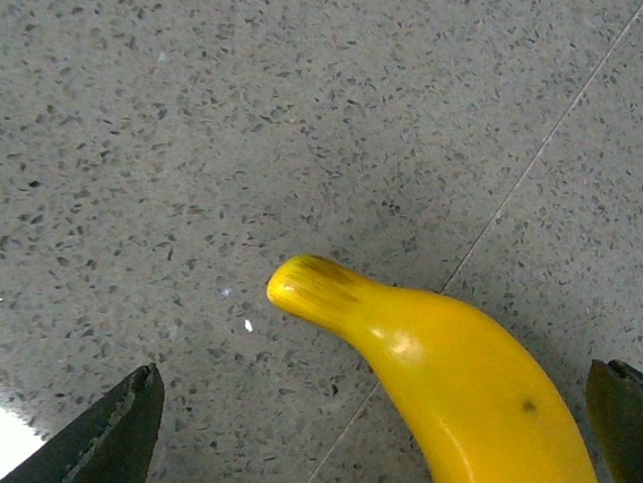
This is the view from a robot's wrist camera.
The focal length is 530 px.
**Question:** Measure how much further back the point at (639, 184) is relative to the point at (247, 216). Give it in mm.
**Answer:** The point at (639, 184) sits 36 millimeters further back.

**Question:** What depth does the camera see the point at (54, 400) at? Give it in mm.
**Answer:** Its depth is about 133 millimeters.

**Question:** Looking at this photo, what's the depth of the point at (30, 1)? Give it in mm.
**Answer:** Approximately 154 millimeters.

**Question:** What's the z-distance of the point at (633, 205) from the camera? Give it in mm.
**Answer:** Roughly 188 millimeters from the viewpoint.

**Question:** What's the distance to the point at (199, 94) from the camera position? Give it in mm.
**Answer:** It's about 160 millimeters away.

